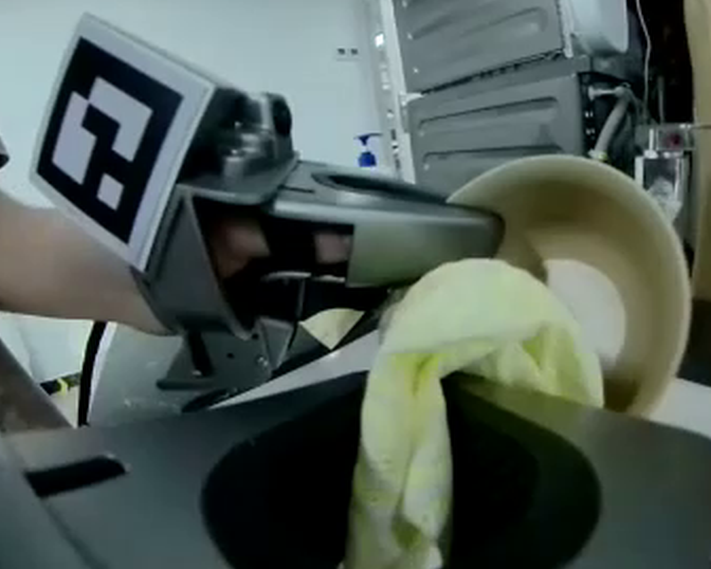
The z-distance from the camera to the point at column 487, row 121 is 58.8 cm.
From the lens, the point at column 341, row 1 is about 185.1 cm away.
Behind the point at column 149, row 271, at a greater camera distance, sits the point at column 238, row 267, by 2.6 cm.
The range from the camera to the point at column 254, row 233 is 11.5 cm.
